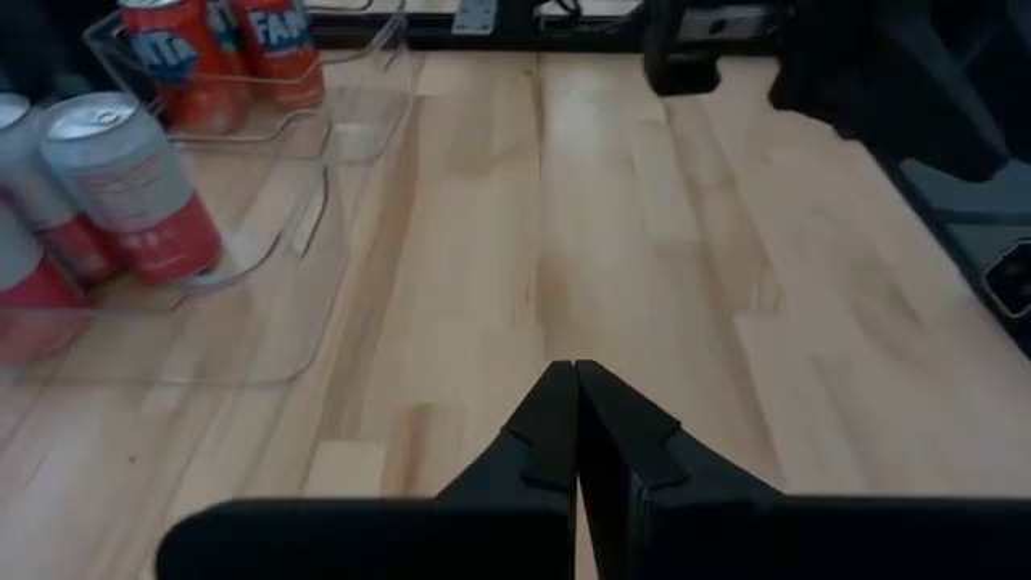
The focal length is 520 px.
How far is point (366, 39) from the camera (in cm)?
67.4
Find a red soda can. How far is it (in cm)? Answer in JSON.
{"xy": [281, 47], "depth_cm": 51.4}
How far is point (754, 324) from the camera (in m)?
0.376
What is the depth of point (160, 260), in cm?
37.4
